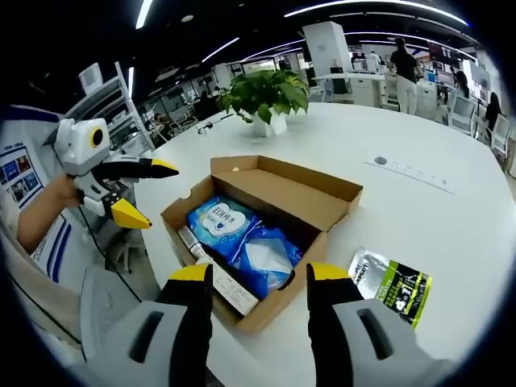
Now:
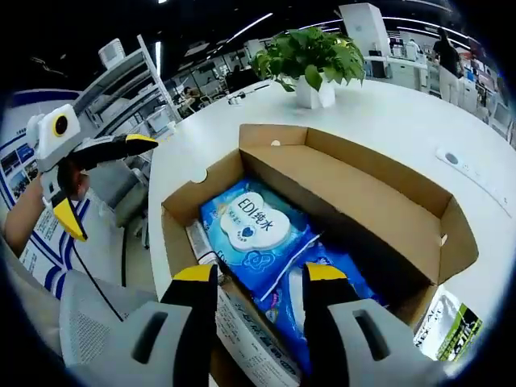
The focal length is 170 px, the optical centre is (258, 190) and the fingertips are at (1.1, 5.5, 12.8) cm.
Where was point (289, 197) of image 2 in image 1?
[244, 203]
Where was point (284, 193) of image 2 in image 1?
[241, 201]
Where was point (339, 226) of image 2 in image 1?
[274, 214]
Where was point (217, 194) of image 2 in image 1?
[198, 206]
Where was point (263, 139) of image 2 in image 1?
[227, 167]
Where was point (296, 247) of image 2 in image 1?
[249, 229]
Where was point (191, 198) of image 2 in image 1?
[181, 209]
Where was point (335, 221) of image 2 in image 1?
[272, 212]
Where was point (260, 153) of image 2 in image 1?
[225, 177]
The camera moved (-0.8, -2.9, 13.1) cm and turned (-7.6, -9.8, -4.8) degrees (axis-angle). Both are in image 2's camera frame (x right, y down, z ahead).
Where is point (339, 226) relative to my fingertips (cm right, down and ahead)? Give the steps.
Match in image 1: (274, 214)
Lens distortion: too large to triangulate
Estimated depth ~ 13.3 cm
Right of the camera ~ 7.0 cm
Down from the camera ~ 3.1 cm
Offset = (right, down, depth) - fingertips = (7.0, 3.1, 13.3) - (1.1, 5.5, 12.8) = (5.9, -2.4, 0.5) cm
If I closed now, would that point be between the fingertips? no
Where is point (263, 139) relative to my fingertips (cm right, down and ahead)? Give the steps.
Match in image 1: (227, 167)
Lens distortion: small
Without the rotation = (227, 167) rotated by (7.6, 9.8, 4.8) degrees = (259, 143)
Disparity in x = 259 - 263 = -4 px, too small to triangulate
Estimated depth ~ 28.2 cm
Right of the camera ~ 0.7 cm
Down from the camera ~ -8.7 cm
Offset = (right, down, depth) - fingertips = (0.7, -8.7, 28.2) - (1.1, 5.5, 12.8) = (-0.4, -14.2, 15.4) cm
If I closed now, would that point be between the fingertips? no
